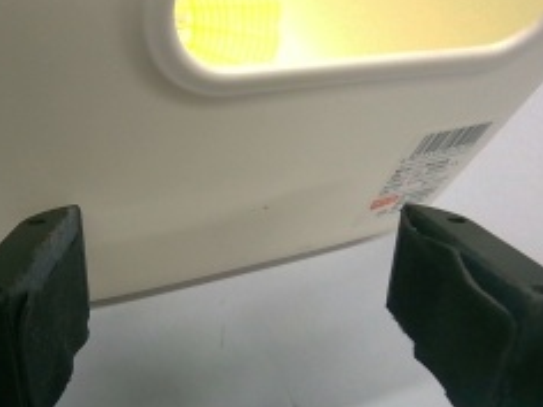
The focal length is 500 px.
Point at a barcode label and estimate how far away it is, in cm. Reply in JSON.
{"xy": [461, 139], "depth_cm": 13.5}
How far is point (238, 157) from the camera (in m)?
0.106
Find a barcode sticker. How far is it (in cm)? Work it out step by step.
Position in the image: (426, 171)
Edge pixels: (380, 215), (467, 127)
Size in pixels = √((467 - 380)² + (215 - 127)²) = 124 px
Real size ≈ 3.6 cm
Distance = focal length · real size / size in pixels = 500 · 3.6 / 124 = 14.5 cm
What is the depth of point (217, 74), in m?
0.083
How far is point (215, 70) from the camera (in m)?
0.082
